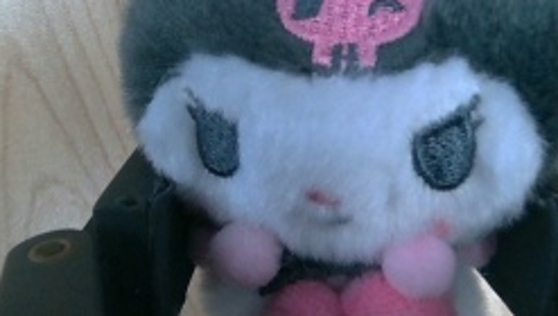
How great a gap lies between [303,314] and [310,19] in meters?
0.042

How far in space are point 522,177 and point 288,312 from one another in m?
0.040

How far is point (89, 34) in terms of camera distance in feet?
0.359

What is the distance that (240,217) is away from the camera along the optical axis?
7.7cm

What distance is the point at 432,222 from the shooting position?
0.073 meters

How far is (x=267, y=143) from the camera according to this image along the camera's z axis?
0.230ft

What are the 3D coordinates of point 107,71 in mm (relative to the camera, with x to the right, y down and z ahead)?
(-39, -20, 112)

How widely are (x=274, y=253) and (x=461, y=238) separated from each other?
0.096ft

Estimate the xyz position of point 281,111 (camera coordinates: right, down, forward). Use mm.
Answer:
(0, -7, 68)

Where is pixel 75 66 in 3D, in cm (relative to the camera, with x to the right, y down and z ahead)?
(-4.6, -2.1, 11.1)

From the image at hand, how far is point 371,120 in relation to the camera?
0.219 feet

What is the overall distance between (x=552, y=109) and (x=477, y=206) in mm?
17

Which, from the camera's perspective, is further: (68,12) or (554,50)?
(68,12)

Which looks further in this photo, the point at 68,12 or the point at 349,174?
the point at 68,12

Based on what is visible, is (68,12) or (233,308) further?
(68,12)

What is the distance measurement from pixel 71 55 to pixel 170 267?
5.9 centimetres

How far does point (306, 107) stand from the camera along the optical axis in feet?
0.222

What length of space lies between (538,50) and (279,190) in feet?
0.133

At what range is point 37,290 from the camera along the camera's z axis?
0.204 feet

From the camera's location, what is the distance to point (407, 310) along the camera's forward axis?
7.2 centimetres

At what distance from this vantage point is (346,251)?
0.075m
